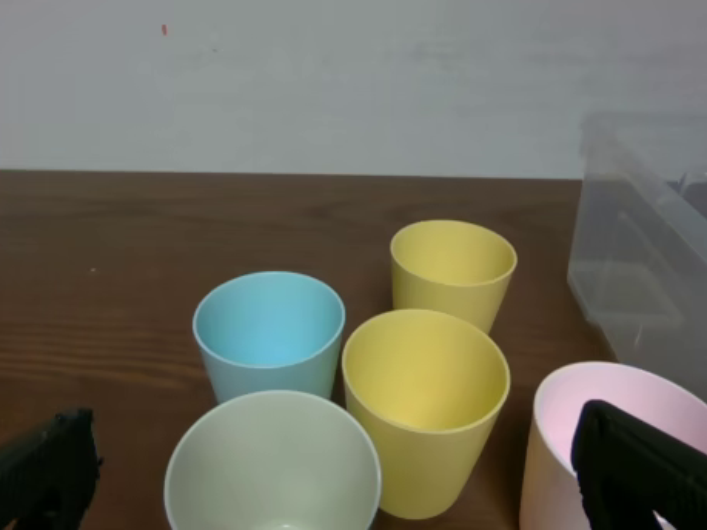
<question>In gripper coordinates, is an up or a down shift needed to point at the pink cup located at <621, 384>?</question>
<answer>It's down.</answer>
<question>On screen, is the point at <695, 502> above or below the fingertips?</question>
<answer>The point at <695, 502> appears below the fingertips in the photo.</answer>
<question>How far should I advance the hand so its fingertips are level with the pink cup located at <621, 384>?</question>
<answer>Approximately 10.6 centimetres.</answer>
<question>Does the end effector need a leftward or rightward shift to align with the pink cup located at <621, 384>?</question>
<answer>Right, as far as I can tell.</answer>
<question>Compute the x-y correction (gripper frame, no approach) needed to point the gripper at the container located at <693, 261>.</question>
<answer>Shift 16.3 centimetres right and 2.7 centimetres down.</answer>
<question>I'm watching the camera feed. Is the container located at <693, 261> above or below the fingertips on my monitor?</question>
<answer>The container located at <693, 261> appears above the fingertips in the picture.</answer>
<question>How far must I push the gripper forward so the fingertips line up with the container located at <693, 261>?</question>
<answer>12.4 centimetres from the fingertips.</answer>
